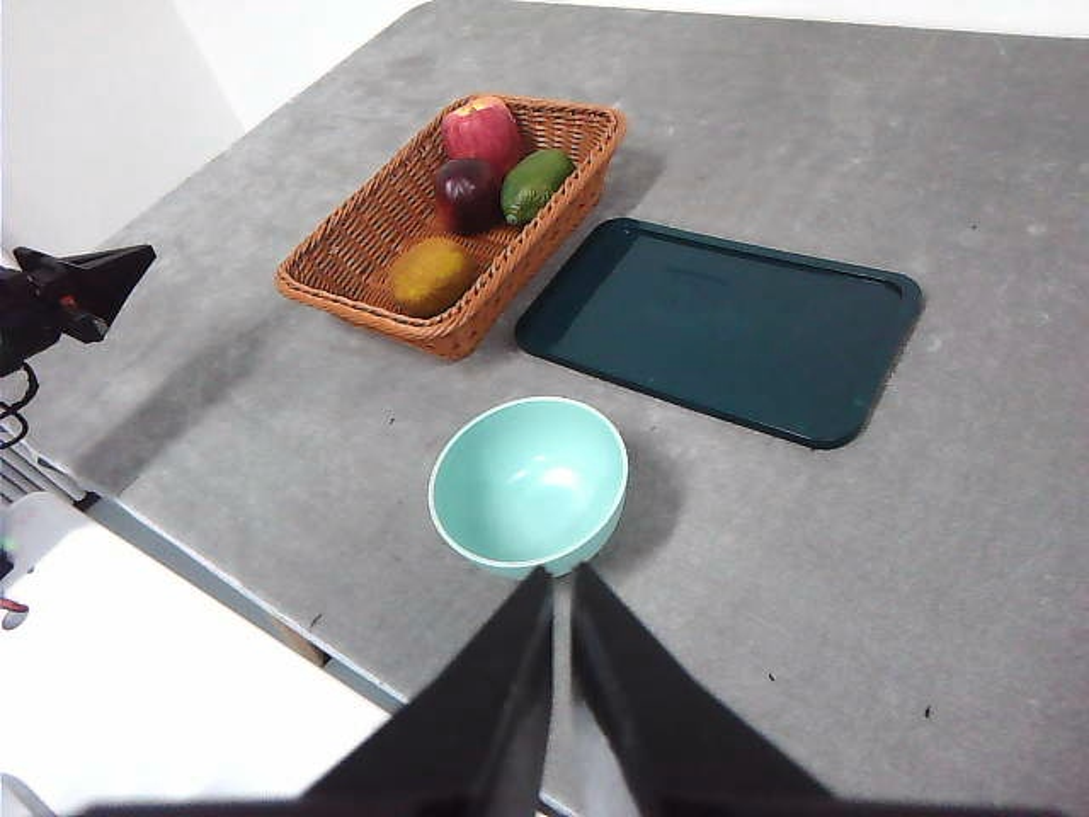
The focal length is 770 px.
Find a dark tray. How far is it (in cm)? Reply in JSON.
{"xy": [773, 341], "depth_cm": 54.5}
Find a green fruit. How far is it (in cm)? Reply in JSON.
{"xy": [541, 171], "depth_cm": 64.3}
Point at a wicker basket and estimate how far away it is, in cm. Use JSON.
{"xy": [334, 271], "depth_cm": 65.9}
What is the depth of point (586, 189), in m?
0.66
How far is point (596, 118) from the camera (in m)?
0.67
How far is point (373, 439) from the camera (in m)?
0.57
